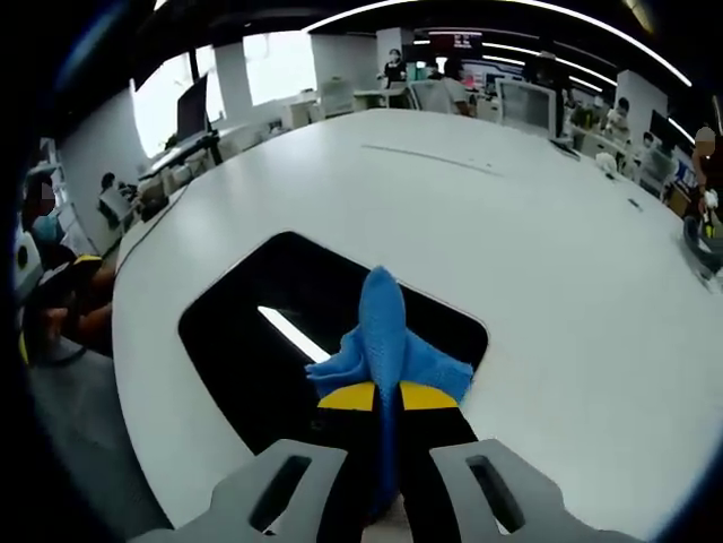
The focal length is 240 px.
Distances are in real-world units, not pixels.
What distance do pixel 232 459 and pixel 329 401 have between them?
9.9cm

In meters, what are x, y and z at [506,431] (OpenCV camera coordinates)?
(0.078, 0.091, 0.104)

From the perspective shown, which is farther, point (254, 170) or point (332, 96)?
point (332, 96)

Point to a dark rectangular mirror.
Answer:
[271, 334]

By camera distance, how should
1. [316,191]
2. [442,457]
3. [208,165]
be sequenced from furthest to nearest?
[208,165], [316,191], [442,457]

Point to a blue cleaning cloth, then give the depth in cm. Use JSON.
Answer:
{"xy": [384, 334], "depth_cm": 11.8}

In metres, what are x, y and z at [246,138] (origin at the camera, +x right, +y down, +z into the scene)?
(-2.515, -2.719, 3.643)

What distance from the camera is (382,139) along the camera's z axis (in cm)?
49.7

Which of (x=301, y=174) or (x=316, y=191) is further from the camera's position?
(x=301, y=174)

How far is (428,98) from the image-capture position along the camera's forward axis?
1.568 m

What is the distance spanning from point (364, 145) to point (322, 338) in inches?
17.98

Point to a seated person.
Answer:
(62, 294)

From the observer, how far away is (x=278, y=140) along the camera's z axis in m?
0.645

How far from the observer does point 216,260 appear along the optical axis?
9.19 inches

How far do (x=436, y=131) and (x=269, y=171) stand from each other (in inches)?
17.27

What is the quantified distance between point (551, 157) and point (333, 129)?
0.646 metres

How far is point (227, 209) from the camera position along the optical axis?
32.1cm

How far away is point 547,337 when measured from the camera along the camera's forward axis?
0.462 ft

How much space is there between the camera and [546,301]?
6.40 inches

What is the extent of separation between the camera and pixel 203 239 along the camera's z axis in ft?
0.886

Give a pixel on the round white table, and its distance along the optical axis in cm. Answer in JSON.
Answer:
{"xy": [542, 260], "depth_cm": 19.5}
